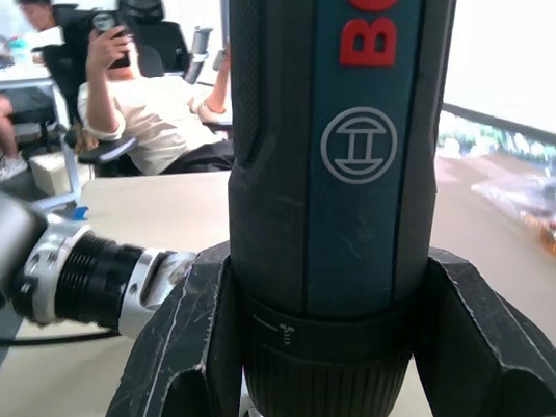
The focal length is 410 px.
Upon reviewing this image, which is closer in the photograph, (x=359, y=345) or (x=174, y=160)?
(x=359, y=345)

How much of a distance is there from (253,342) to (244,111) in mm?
43

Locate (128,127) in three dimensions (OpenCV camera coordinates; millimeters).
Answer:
(-482, -262, 1346)

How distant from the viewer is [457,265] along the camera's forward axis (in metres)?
0.073

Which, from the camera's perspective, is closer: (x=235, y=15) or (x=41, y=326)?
(x=235, y=15)

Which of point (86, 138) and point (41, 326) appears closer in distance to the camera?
point (41, 326)

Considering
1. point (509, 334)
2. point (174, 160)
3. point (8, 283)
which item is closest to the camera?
point (509, 334)

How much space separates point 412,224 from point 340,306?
0.060 ft

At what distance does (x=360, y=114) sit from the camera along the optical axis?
0.195 ft

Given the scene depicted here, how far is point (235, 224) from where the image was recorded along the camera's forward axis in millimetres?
73

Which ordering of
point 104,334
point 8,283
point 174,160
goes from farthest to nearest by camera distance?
point 174,160 > point 104,334 > point 8,283

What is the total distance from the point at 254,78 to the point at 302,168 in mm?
16

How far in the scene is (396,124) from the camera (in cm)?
6.0

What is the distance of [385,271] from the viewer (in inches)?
2.67

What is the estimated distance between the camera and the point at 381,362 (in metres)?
0.076

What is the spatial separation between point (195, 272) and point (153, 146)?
1.348 m

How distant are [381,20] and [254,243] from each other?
0.130 ft

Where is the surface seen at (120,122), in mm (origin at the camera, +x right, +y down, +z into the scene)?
(-481, -264, 1272)

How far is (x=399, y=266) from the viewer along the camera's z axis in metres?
0.069

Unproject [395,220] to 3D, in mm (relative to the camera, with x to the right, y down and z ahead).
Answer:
(19, 2, 65)

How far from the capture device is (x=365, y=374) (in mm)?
76

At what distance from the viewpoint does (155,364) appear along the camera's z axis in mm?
60
